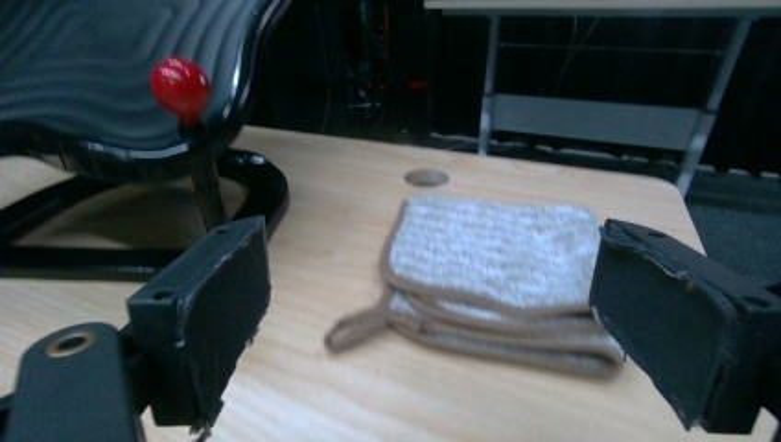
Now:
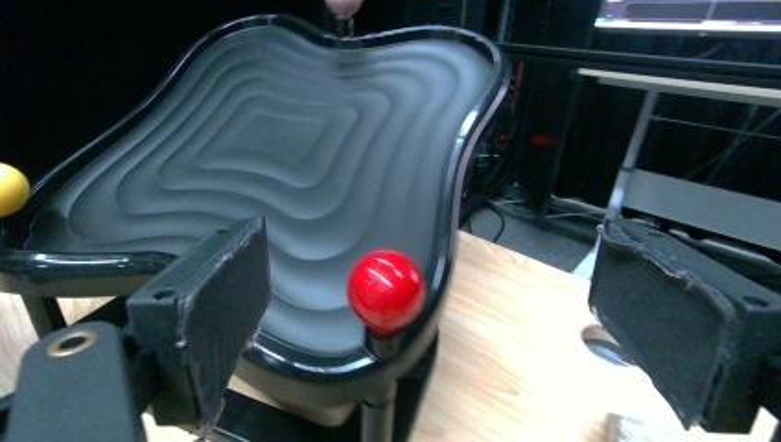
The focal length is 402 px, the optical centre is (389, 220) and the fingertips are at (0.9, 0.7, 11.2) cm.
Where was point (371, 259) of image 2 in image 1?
[168, 65]
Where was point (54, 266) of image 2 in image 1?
out of view
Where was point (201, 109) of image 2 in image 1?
[28, 20]
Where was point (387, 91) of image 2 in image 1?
out of view
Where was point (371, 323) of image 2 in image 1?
[174, 105]
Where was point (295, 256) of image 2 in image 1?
[129, 110]
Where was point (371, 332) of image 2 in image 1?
[181, 123]
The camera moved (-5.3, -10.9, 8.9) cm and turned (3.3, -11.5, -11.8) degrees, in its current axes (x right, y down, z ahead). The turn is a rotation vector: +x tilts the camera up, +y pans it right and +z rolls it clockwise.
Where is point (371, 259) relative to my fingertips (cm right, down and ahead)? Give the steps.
Match in image 1: (168, 65)
Lens distortion: small
Without the rotation = (168, 65) rotated by (-3.3, 11.5, 11.8) degrees = (296, 71)
Disparity in y = 71 − 259 = -188 px
Pixels from centre = 71 − 220 = -149 px
Depth = (focal length × move down − pixels from centre × move ahead) ÷ disparity = (402 × (-10.9) − (-149) × 8.9) ÷ (-188) = (-4381.8 − (-1326.1)) ÷ (-188) = -3055.7 ÷ (-188) = 16.3 cm
Right of the camera = (x − centre x) × depth ÷ focal length = (371 − 389) × 16.3 ÷ 402 = -0.7 cm
Down from the camera = (y − centre y) × depth ÷ focal length = (259 − 220) × 16.3 ÷ 402 = 1.6 cm
From the fingertips = (right, down, depth) − fingertips = (-0.7, 1.6, 16.3) − (0.9, 0.7, 11.2) = (-1.6, 0.9, 5.1) cm
Between the fingers? no
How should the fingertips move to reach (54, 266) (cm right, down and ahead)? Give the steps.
Match in image 1: out of view, so can't triangulate
Depth by eye ≈ 20.3 cm
Right of the camera ≈ -17.1 cm
Down from the camera ≈ 2.3 cm
From the fingertips = (right, down, depth) − fingertips = (-17.1, 2.3, 20.3) − (0.9, 0.7, 11.2) = (-18.0, 1.6, 9.1) cm
Between the fingers? no
